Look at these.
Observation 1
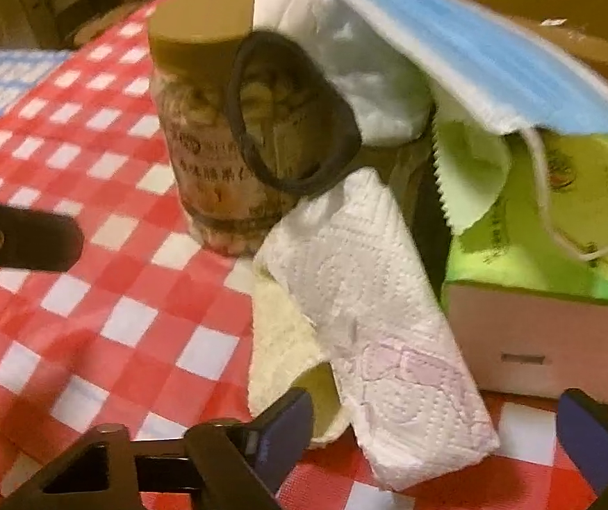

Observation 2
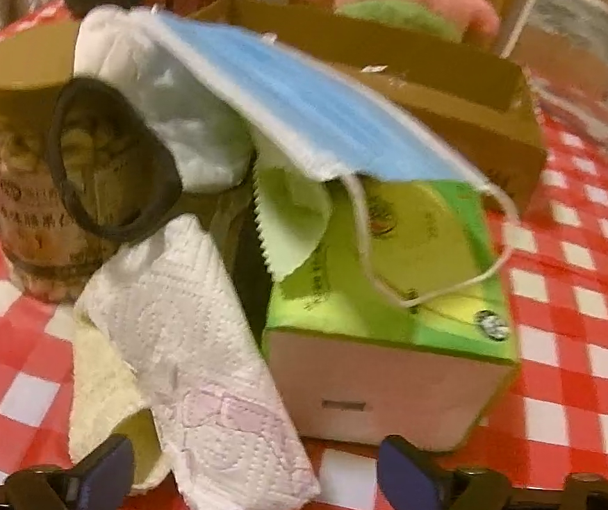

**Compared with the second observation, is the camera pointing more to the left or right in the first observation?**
left

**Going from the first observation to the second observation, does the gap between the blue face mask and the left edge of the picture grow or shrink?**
shrink

